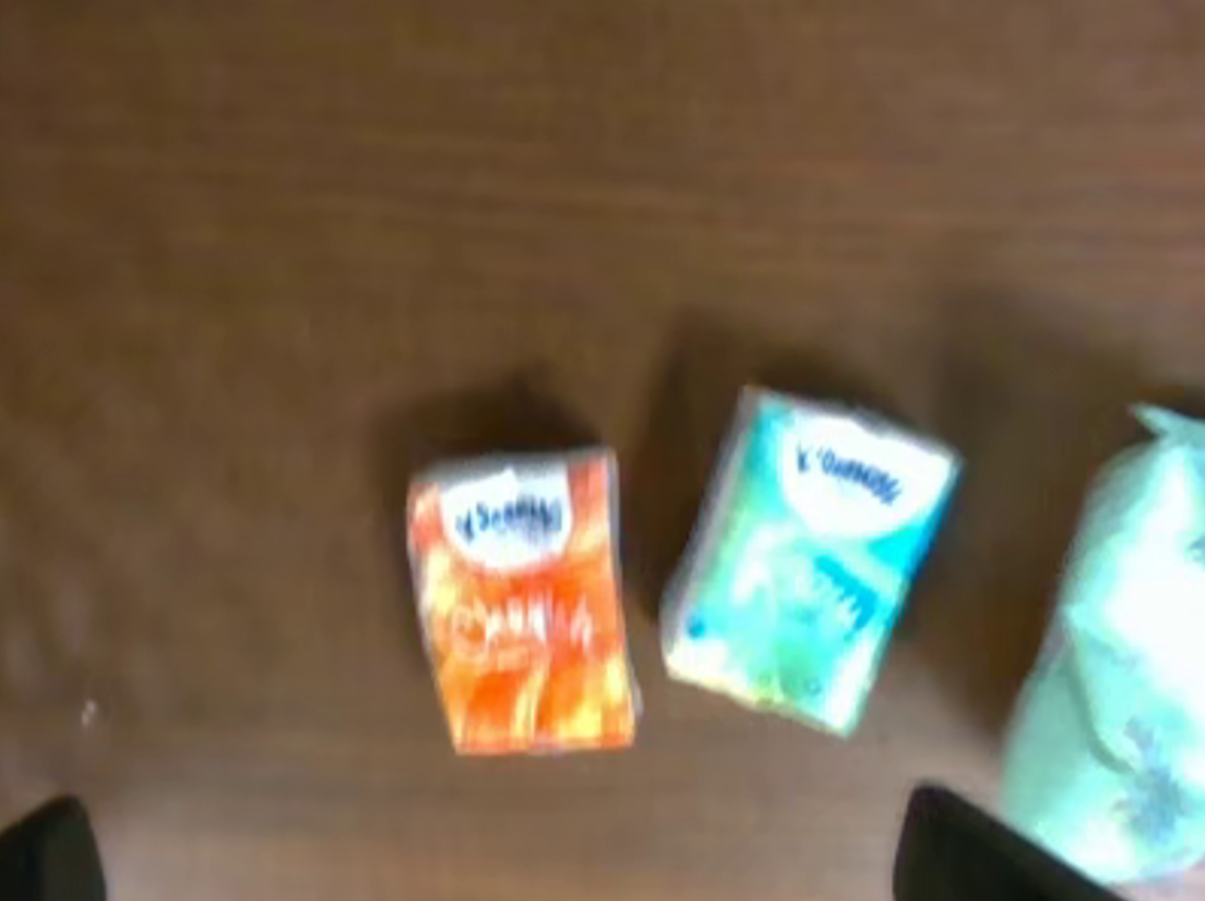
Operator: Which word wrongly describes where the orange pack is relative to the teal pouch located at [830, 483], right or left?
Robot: right
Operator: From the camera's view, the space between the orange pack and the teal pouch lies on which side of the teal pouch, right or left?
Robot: left
